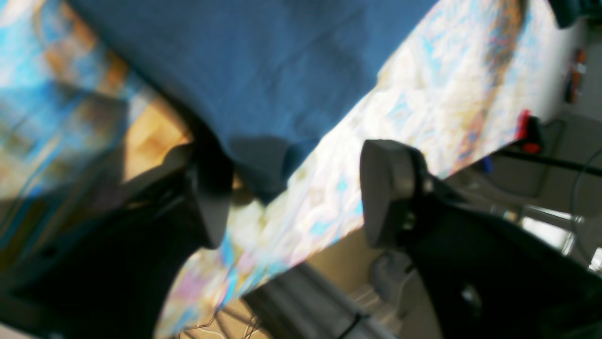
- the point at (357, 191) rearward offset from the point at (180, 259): 0.113 meters.
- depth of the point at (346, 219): 0.191 meters.
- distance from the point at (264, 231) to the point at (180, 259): 0.065 meters.
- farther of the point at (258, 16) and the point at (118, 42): The point at (258, 16).
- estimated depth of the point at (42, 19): 0.067 meters.
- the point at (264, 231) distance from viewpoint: 0.142 meters.
